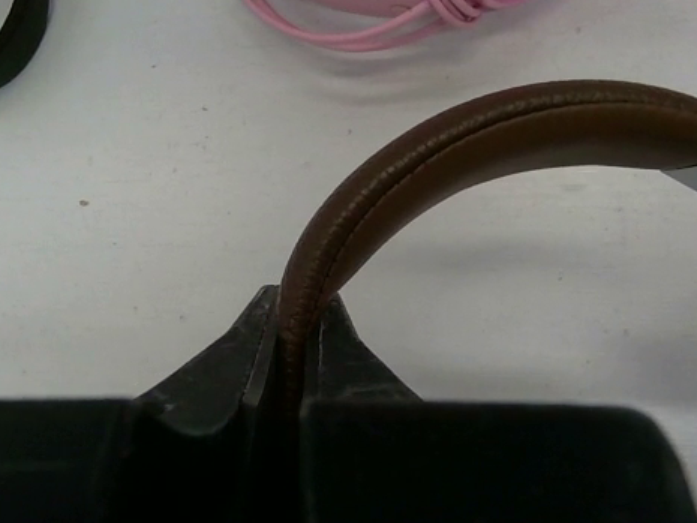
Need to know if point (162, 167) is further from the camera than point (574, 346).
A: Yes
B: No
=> A: Yes
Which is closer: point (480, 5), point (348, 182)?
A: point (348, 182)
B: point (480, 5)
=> A: point (348, 182)
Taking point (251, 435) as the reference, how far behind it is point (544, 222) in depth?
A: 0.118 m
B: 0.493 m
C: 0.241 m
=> C: 0.241 m
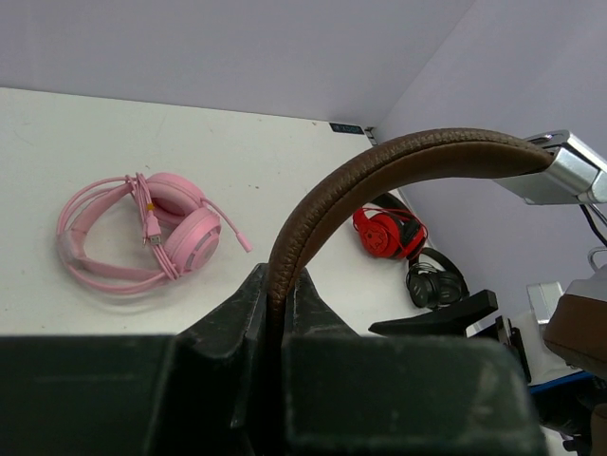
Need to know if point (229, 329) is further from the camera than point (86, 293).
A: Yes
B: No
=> B: No
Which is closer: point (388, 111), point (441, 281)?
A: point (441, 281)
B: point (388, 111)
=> A: point (441, 281)
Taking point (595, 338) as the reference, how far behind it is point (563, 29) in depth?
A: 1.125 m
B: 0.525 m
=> B: 0.525 m
